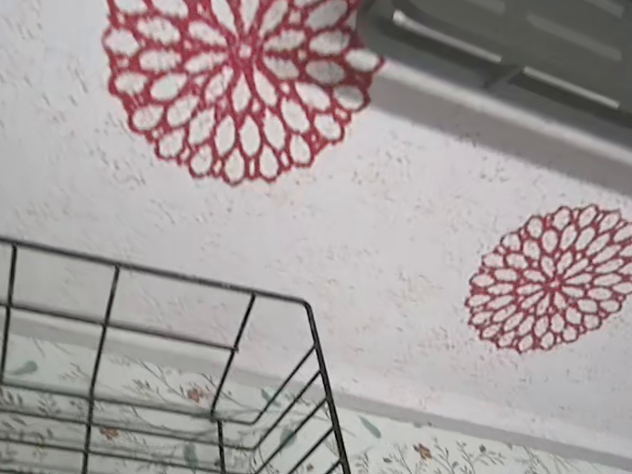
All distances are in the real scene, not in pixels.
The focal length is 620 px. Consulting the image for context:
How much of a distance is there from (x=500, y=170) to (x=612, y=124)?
13.6 cm

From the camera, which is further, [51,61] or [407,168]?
[407,168]

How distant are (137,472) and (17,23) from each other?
328 millimetres

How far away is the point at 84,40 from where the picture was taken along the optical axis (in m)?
0.455

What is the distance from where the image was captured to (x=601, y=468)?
2.372 ft

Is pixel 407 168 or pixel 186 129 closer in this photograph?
pixel 186 129

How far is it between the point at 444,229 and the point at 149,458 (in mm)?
325

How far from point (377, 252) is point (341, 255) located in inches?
1.31

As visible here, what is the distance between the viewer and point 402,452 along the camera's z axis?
613 millimetres

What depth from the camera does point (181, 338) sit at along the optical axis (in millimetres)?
608

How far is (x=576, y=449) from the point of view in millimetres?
741

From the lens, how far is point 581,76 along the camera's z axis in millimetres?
403

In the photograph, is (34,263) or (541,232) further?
(541,232)

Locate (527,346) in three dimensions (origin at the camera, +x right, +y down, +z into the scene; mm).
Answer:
(221, 114, 691)

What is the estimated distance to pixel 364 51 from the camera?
19.48 inches

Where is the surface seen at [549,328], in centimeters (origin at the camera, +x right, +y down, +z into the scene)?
(23.9, 9.4, 67.9)

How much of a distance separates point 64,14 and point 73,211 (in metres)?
0.152

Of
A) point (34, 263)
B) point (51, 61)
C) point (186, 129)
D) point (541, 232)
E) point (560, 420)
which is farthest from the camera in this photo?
point (560, 420)

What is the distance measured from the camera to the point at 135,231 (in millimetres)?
542

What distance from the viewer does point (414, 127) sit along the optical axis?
53.5 cm

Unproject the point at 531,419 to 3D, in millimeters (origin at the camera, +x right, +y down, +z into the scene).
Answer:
(245, 204, 743)

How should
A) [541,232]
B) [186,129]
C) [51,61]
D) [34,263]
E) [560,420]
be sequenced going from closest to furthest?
[51,61] < [186,129] < [34,263] < [541,232] < [560,420]

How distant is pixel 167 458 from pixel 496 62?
366 mm
